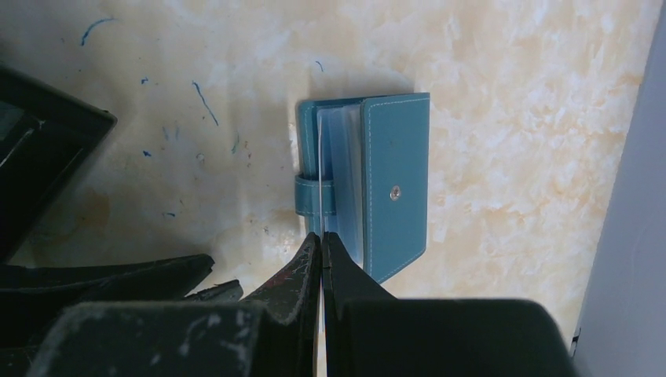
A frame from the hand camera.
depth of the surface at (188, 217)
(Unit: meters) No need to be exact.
0.19

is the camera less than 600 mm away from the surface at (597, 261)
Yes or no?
yes

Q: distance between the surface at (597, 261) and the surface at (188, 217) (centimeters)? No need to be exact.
40

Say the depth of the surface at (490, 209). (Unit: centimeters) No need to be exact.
27

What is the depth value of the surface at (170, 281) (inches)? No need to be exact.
7

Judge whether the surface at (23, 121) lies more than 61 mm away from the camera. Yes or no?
yes

